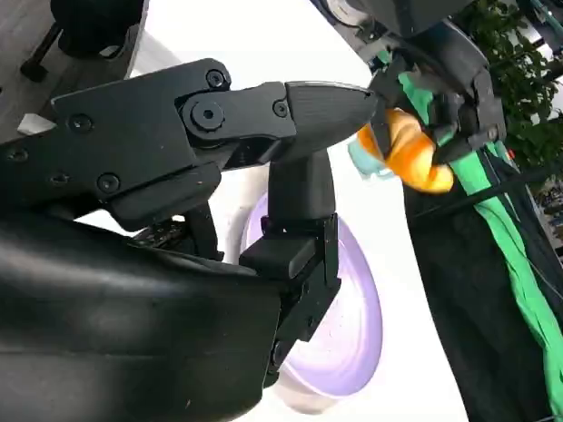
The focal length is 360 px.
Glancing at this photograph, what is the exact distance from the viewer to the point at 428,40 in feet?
0.80

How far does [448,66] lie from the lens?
0.807 ft

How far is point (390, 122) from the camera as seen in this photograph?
11.08 inches

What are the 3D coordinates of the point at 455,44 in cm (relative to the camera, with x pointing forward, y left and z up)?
(24.4, -12.1, 11.6)

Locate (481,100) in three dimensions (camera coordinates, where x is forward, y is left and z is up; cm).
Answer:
(25.6, -14.6, 8.1)

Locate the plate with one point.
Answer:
[356, 329]

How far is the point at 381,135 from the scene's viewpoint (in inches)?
10.97

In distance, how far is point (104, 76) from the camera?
3.281ft

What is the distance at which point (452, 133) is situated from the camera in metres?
0.27

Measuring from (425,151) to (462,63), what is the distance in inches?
2.61

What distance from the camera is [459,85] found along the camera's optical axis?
0.825 feet

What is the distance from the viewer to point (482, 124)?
0.859ft
